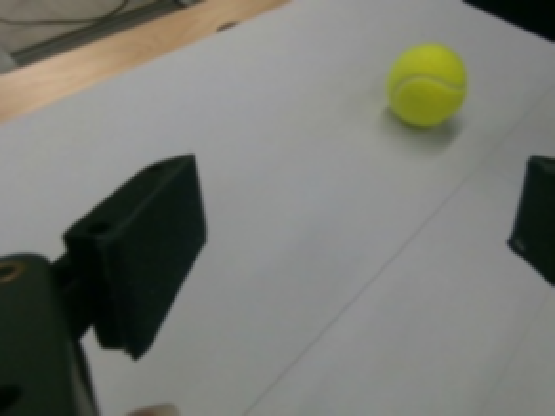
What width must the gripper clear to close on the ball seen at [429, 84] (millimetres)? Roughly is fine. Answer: 63
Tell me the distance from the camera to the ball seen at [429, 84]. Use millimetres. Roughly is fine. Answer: 287
